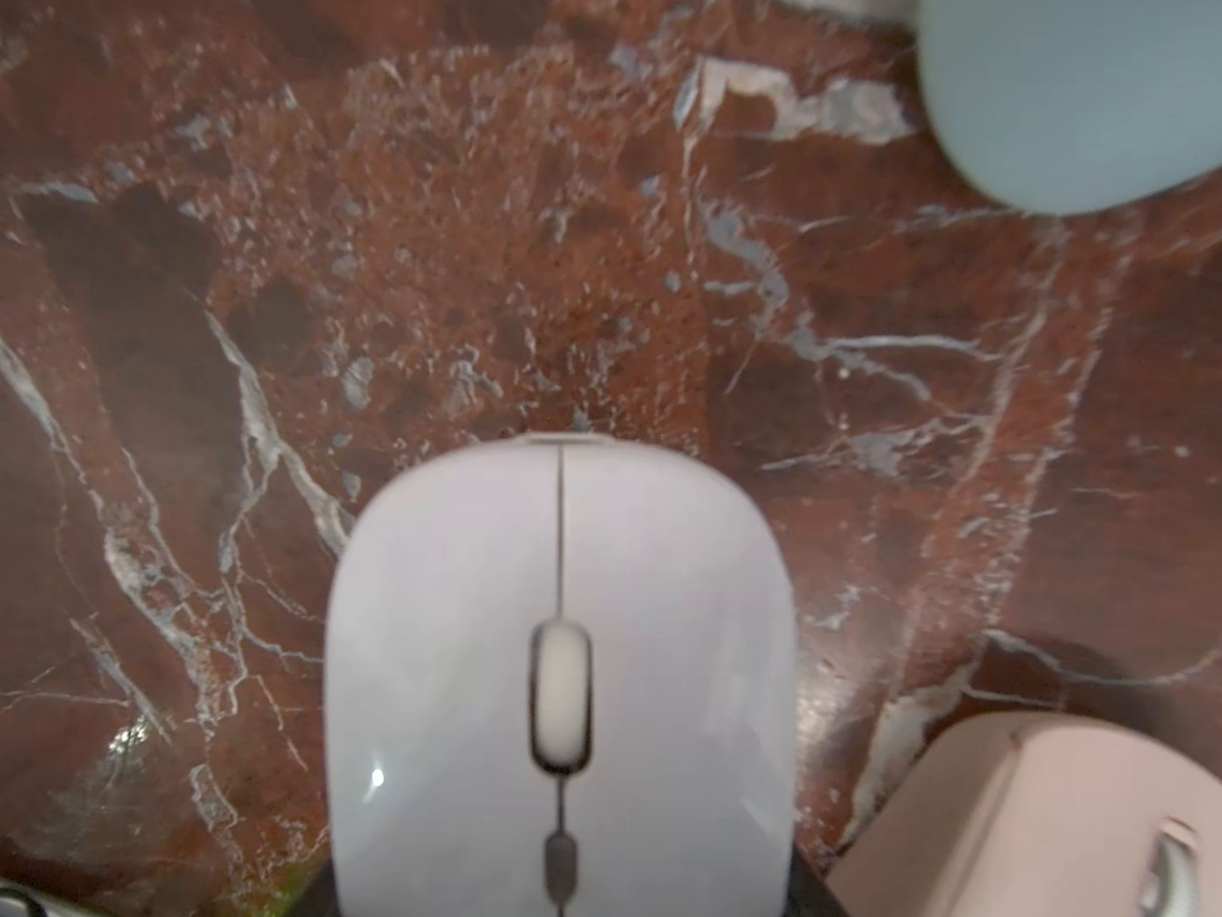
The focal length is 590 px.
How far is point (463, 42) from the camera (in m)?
0.097
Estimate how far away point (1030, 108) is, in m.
0.078
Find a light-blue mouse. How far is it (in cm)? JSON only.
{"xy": [1142, 90], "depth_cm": 7.1}
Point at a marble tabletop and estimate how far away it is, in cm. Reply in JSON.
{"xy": [91, 455], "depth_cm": 12.0}
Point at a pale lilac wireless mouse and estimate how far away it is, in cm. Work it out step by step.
Location: (563, 731)
Edge pixels: (326, 747), (793, 742)
Apparent span = √((793 − 326)² + (747 − 742)²) = 467 px
True span ≈ 5.3 cm
Distance from the camera = focal length × true span / apparent span = 590 × 5.3 / 467 = 6.7 cm
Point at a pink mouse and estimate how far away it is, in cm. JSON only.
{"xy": [1050, 868], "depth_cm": 9.8}
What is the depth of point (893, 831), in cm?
11.6
